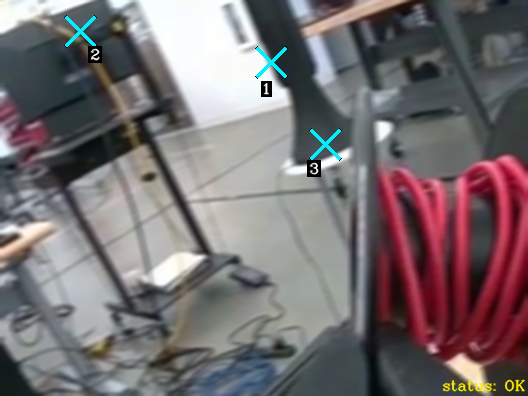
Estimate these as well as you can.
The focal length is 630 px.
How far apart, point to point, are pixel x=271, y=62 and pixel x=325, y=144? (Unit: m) 0.31 m
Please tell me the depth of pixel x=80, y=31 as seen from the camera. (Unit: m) 2.58 m
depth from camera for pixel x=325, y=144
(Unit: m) 2.09 m
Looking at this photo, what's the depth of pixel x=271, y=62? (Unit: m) 2.06 m
